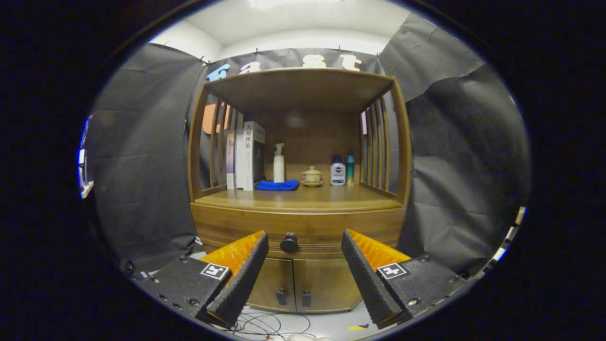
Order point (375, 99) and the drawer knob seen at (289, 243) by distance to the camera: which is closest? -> the drawer knob seen at (289, 243)
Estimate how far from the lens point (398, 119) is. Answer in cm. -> 30.7 cm
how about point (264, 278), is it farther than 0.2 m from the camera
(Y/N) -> Y
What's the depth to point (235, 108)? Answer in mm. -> 523 mm
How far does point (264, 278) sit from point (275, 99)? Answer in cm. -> 66.6 cm
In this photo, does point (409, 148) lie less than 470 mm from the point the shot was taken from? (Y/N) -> Y
